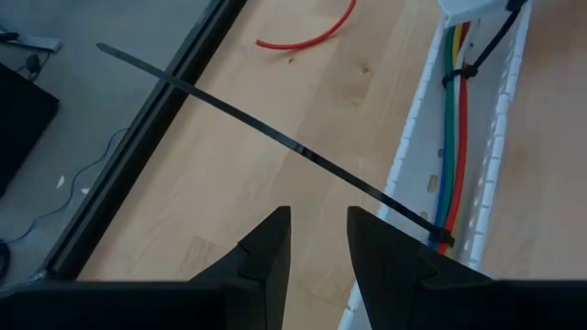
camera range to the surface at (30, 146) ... 1463 millimetres
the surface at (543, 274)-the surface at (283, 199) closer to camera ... The surface at (543, 274)
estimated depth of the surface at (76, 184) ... 1298 millimetres
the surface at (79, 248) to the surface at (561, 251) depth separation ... 76 millimetres
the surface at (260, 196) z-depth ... 232 millimetres
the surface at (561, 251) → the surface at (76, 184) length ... 1591 millimetres
